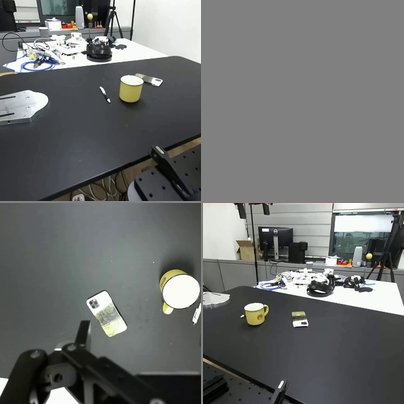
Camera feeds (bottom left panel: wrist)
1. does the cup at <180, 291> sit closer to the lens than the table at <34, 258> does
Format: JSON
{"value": true}
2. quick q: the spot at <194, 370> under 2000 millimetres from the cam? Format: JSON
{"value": true}
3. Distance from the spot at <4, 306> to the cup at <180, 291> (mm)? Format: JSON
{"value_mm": 553}
